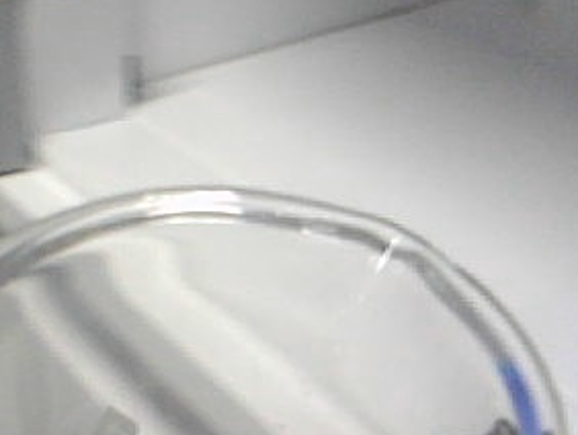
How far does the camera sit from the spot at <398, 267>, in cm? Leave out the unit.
11.5
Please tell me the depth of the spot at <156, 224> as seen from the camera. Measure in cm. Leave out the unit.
11.7
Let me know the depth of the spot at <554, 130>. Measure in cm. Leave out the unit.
54.0
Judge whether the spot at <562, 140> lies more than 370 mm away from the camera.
yes
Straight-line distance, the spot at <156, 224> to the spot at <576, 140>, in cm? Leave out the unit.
44.7
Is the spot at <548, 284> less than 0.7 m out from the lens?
yes
